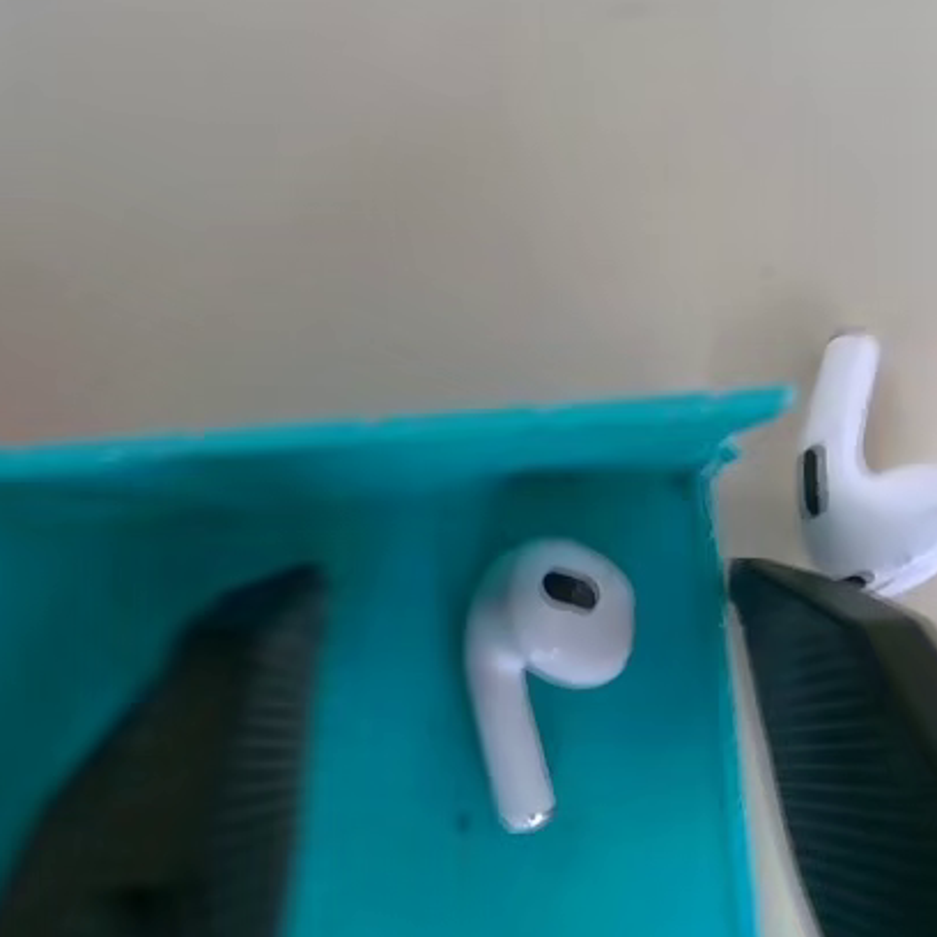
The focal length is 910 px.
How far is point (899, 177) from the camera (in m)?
0.121
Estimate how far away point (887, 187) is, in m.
0.121
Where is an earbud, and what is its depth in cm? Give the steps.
Location: (889, 529)
Opposite edges: (811, 400), (927, 579)
Apparent span = sqrt((927 - 811)^2 + (579 - 400)^2) = 213 px
True span ≈ 2.6 cm
Distance from the camera = focal length * true span / apparent span = 910 * 2.6 / 213 = 11.1 cm
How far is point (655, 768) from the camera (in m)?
0.105
